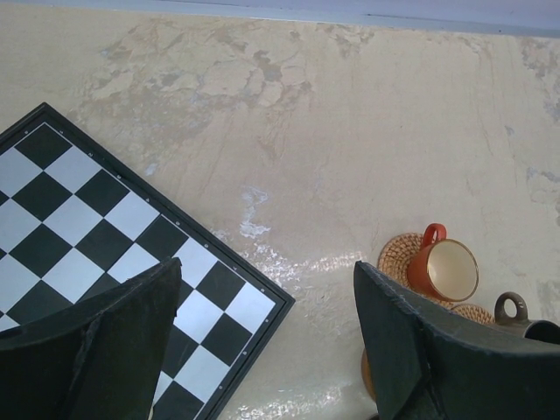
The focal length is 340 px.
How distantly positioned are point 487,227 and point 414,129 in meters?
0.164

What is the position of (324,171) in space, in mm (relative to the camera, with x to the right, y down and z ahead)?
(47, -51, 414)

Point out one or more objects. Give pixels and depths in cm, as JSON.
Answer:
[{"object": "woven coaster", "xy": [395, 254], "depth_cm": 40.3}, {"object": "chessboard", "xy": [79, 227], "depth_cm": 30.8}]

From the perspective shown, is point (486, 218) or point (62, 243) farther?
point (486, 218)

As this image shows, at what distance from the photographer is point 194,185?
0.368 meters

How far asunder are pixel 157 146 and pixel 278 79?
175 millimetres

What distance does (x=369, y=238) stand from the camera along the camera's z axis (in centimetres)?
40.6

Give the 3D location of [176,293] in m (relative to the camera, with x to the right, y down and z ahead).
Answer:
(-0.045, 0.033, 0.140)

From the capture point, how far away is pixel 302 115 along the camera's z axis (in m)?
0.428

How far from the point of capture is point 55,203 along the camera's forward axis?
0.308 m

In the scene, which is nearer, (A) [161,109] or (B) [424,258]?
(B) [424,258]

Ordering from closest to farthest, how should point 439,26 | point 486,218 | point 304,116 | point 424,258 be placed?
point 424,258
point 304,116
point 486,218
point 439,26

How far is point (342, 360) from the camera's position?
35.9 centimetres

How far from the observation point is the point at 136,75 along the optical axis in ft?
1.263

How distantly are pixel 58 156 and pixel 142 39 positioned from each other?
0.578 ft

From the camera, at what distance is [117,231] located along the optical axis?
0.316 meters

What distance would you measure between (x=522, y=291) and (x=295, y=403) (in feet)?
1.088

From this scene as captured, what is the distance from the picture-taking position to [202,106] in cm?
39.6
